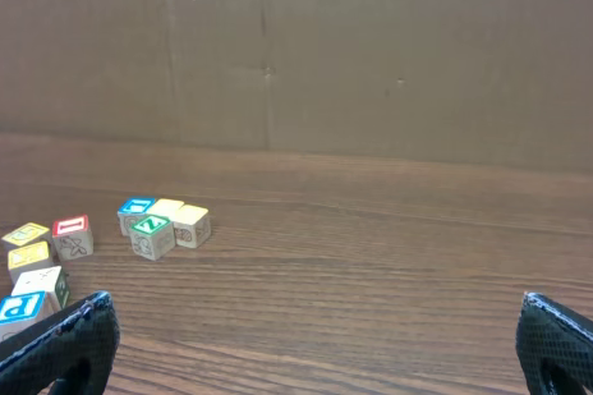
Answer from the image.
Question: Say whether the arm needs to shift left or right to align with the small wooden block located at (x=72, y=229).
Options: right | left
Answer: left

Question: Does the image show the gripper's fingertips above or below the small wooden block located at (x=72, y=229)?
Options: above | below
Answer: below

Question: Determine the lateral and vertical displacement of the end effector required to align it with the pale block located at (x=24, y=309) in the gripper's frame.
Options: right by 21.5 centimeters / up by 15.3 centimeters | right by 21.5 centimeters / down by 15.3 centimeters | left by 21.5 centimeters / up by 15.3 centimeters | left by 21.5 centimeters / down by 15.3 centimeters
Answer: left by 21.5 centimeters / down by 15.3 centimeters

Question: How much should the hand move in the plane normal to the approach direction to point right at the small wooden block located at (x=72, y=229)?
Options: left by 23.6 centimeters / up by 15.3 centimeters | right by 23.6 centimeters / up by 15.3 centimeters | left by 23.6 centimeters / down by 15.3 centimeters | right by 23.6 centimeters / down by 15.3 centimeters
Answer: left by 23.6 centimeters / down by 15.3 centimeters

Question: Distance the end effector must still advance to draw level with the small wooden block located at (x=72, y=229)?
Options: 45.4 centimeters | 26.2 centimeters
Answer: 26.2 centimeters

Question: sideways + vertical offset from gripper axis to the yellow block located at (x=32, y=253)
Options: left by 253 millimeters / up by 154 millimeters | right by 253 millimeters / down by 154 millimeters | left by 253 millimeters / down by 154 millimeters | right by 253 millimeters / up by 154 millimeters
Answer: left by 253 millimeters / down by 154 millimeters

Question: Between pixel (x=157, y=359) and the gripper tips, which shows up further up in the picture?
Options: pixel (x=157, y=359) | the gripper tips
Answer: the gripper tips

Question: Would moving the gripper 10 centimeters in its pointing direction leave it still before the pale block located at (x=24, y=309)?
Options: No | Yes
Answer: Yes

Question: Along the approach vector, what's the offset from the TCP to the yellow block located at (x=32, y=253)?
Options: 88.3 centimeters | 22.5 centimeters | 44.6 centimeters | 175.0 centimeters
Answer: 22.5 centimeters

